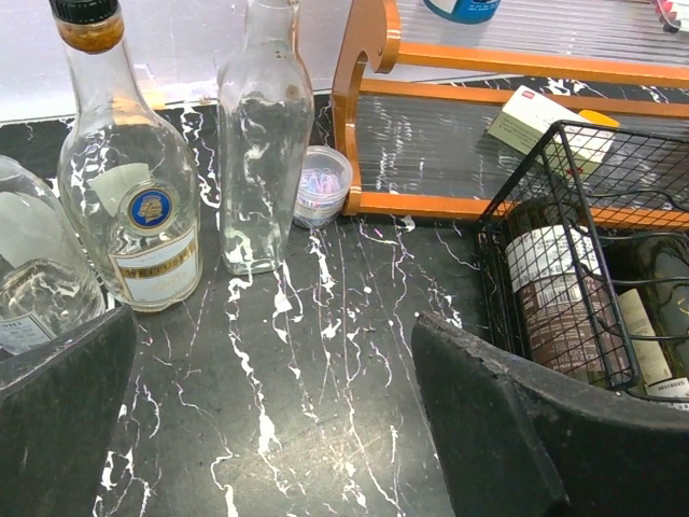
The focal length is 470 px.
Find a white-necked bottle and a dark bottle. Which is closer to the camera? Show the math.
White-necked bottle: pixel (126, 166), depth ≈ 25.8 cm
Dark bottle: pixel (671, 307), depth ≈ 36.2 cm
Compare the depths: 25.8 < 36.2
Closer to the camera: white-necked bottle
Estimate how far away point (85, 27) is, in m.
0.200
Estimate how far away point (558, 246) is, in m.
0.373
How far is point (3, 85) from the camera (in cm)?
47.2
